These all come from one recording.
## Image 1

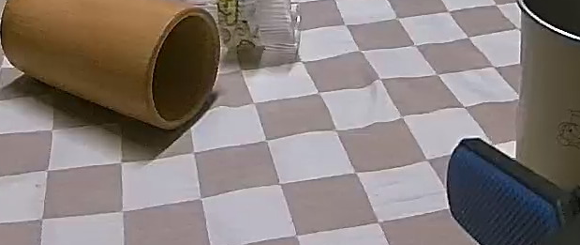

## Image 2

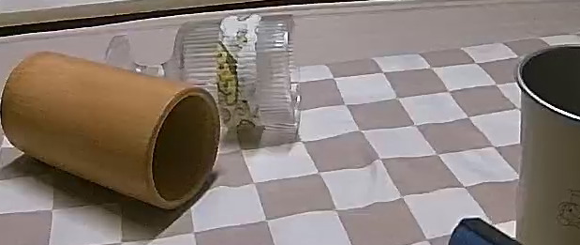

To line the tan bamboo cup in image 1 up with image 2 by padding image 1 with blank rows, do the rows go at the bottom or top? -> top
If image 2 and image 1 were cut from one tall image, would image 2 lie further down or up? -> up
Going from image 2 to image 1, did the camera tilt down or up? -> down
